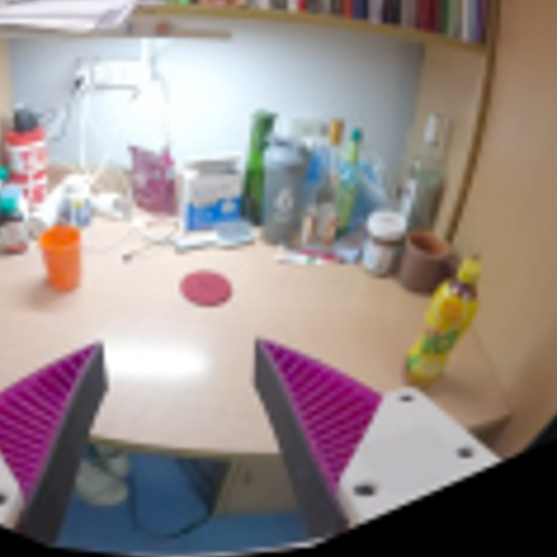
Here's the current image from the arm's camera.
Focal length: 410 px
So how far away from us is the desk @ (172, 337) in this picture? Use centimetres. It's roughly 61.4 centimetres from the lens.
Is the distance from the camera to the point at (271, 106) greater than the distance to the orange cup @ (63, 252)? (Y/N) Y
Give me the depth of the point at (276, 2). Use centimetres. It's about 56.2 centimetres away.
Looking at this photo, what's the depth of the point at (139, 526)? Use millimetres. I'd say 964 millimetres.
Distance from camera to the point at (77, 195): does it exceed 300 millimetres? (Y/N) Y
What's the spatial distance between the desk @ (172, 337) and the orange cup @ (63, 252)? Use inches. Approximately 8.7 inches.
